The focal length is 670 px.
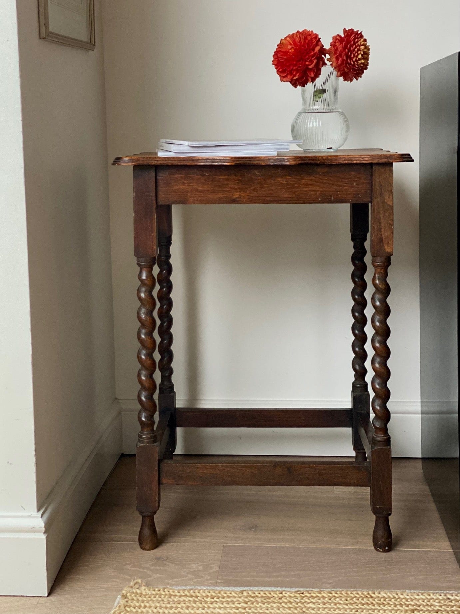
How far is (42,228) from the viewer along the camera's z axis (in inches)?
49.8

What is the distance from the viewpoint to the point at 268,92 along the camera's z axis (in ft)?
5.75

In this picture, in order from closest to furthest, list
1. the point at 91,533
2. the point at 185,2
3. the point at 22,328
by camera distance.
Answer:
1. the point at 22,328
2. the point at 91,533
3. the point at 185,2

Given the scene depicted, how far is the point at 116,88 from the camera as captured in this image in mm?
1788

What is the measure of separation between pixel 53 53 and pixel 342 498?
1.20 metres

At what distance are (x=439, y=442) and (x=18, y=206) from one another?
1.03 metres

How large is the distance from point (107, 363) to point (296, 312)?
534 mm

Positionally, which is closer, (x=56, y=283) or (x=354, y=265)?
(x=56, y=283)

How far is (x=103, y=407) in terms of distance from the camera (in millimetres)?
1771

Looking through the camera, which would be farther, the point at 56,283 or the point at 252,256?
the point at 252,256

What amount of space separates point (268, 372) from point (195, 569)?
664 mm

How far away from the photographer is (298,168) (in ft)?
4.19

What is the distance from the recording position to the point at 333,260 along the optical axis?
1.81m

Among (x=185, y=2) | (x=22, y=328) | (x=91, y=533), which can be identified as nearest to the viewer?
(x=22, y=328)

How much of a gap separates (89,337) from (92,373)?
0.10 m

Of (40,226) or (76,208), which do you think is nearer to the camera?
(40,226)

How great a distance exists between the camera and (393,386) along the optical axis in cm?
185

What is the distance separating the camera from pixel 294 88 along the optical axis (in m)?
1.66

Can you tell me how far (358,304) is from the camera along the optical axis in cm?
167

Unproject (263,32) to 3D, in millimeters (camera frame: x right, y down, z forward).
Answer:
(87, -710, 1731)

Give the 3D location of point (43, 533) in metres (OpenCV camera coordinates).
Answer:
(-0.34, 0.42, 1.23)

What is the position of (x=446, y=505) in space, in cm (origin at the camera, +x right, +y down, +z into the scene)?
(46, 42, 143)

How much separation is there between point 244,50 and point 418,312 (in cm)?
83
